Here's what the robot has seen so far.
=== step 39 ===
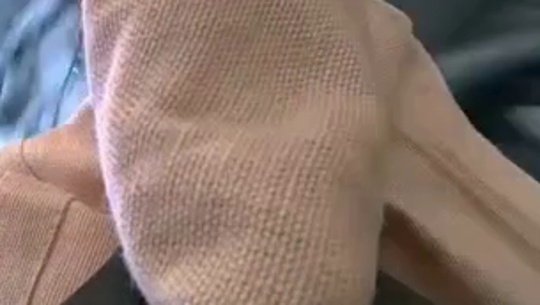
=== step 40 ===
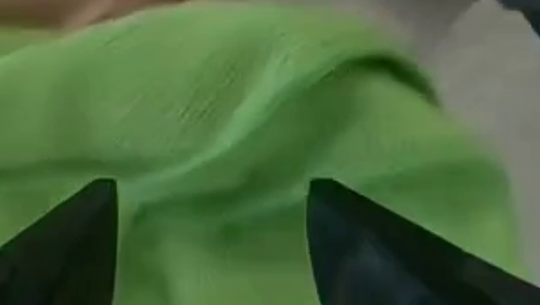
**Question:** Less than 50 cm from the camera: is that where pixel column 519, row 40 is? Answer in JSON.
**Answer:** {"estimate": true}

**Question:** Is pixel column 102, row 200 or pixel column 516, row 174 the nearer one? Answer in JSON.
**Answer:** {"estimate": "pixel column 102, row 200"}

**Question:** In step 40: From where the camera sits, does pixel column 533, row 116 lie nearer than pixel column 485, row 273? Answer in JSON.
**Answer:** {"estimate": false}

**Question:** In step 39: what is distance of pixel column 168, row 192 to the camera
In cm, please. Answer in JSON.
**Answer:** {"estimate_cm": 6.6}

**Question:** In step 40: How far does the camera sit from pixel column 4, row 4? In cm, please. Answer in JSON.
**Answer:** {"estimate_cm": 15.3}

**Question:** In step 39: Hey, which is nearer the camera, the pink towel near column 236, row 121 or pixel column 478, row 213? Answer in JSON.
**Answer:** {"estimate": "pink towel near column 236, row 121"}

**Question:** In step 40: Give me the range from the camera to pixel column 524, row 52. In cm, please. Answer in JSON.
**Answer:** {"estimate_cm": 23.7}

